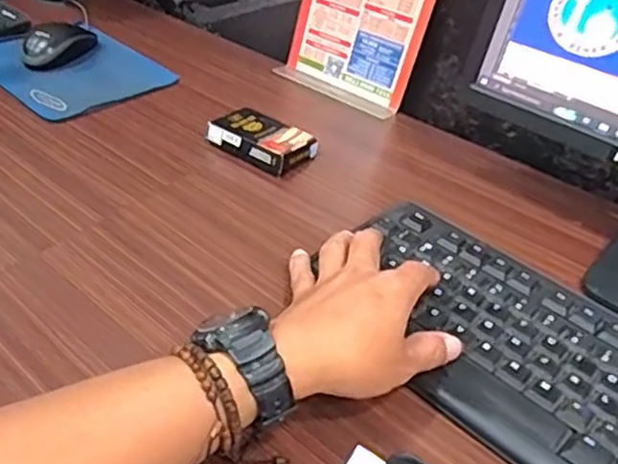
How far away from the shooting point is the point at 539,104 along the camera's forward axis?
583mm

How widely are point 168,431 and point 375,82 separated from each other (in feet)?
1.76

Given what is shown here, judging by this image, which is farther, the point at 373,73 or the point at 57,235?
the point at 373,73

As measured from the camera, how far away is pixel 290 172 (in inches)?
24.52

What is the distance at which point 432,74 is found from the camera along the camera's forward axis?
0.74m

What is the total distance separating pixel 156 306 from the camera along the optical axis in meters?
0.47

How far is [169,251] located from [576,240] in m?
0.34

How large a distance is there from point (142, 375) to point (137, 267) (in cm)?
17.7

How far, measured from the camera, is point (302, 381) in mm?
349

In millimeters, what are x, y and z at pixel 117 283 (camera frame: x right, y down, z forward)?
(-144, 39, 470)

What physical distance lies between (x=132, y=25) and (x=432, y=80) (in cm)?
41.5

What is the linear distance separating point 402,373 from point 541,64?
0.30 metres

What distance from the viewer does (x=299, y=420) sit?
1.339 feet

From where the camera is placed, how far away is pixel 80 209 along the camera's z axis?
0.52 meters

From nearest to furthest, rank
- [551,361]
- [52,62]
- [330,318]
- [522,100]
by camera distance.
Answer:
1. [330,318]
2. [551,361]
3. [522,100]
4. [52,62]

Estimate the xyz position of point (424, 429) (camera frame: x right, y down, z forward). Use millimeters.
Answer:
(65, 119, 424)

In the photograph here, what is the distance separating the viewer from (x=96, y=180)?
21.75 inches

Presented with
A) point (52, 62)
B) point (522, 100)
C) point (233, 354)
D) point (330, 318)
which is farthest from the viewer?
point (52, 62)

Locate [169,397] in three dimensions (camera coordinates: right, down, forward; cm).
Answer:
(-7.0, 8.1, 31.5)

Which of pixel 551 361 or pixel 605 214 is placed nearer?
pixel 551 361

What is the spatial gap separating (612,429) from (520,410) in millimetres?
47

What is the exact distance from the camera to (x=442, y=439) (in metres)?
0.42

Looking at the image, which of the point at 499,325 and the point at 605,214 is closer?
the point at 499,325
